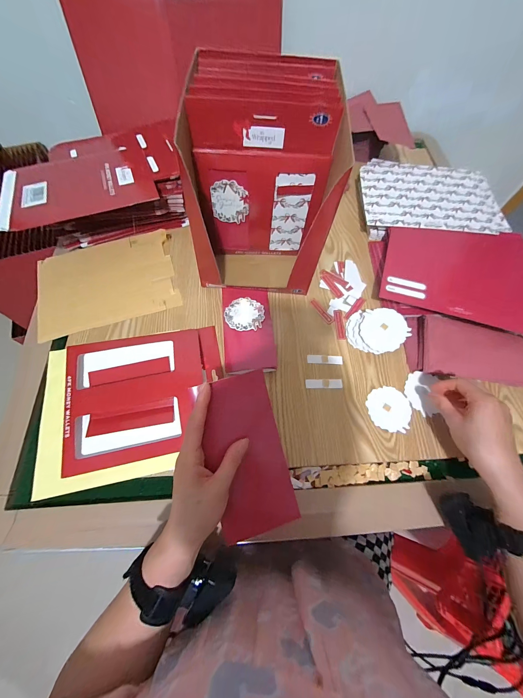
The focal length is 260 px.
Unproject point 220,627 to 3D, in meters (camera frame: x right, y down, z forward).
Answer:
(-0.040, 0.269, 0.252)

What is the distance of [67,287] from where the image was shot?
45.9 centimetres

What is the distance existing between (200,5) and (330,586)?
97.4 cm

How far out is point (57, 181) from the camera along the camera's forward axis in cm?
43.9

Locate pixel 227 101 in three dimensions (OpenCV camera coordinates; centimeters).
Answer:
(-4.0, -29.5, 31.2)

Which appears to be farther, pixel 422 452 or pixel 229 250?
pixel 229 250

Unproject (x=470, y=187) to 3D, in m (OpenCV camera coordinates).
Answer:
(0.433, -0.334, 0.540)

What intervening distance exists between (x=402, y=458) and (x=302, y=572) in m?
0.208

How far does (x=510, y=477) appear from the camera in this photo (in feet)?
0.907

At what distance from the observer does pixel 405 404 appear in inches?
16.11

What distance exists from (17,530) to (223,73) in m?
0.641

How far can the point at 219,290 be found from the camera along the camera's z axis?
18.79 inches

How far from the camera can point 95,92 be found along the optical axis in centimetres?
52.3

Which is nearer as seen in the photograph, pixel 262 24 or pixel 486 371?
pixel 486 371

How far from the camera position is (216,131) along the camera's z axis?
33.3 centimetres

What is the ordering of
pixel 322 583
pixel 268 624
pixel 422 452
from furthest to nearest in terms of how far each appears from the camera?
pixel 422 452, pixel 322 583, pixel 268 624

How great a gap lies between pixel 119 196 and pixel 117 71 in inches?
12.20

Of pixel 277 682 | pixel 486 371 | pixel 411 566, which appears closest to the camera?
pixel 277 682

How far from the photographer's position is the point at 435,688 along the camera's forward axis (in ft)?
0.814

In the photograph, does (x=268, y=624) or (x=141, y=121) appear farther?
(x=141, y=121)

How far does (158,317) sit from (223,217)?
20.0cm

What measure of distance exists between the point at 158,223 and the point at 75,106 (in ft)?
2.084

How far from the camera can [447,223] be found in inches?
19.60
